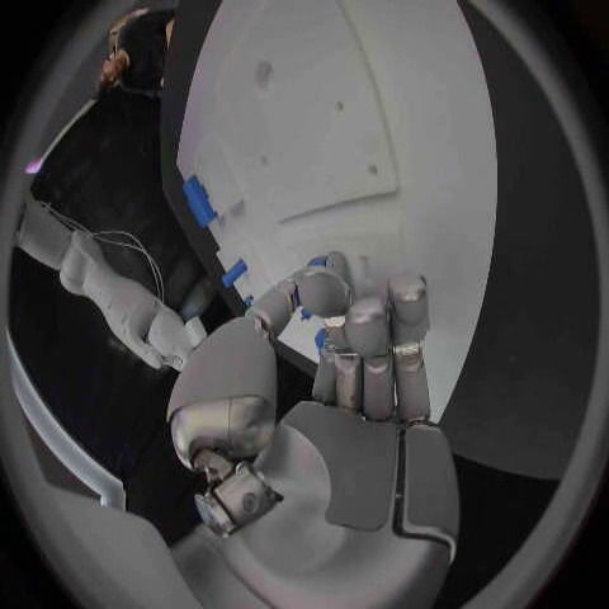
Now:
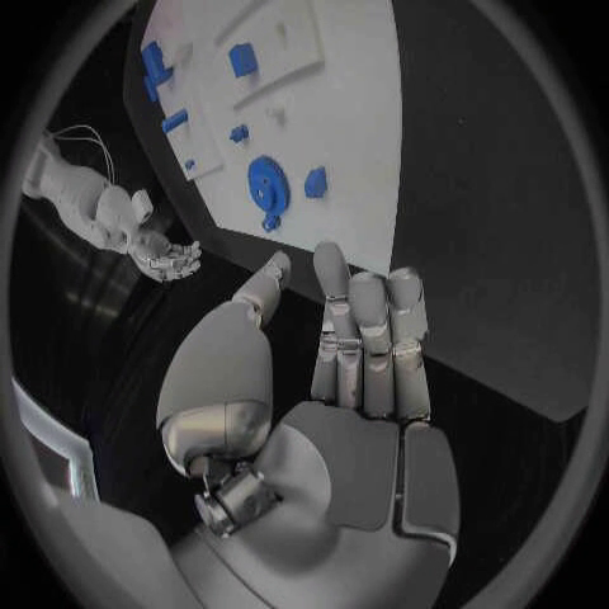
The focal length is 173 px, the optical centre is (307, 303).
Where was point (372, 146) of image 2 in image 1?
[439, 361]
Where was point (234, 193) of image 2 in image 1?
[295, 331]
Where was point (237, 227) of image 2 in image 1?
[296, 349]
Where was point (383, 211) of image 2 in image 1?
[440, 392]
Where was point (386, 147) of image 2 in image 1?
[451, 364]
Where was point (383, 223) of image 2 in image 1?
[439, 398]
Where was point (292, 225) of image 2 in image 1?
hidden
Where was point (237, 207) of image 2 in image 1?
[298, 339]
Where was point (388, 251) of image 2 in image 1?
[441, 410]
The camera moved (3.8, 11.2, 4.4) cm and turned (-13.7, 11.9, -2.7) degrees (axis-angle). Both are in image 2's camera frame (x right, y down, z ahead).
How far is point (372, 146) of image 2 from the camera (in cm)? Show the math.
Match in image 1: (439, 361)
Lens distortion: too large to triangulate
Depth by eye ~ 10.9 cm
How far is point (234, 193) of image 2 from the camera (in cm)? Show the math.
Match in image 1: (295, 331)
Lens distortion: too large to triangulate
Depth by eye ~ 25.1 cm
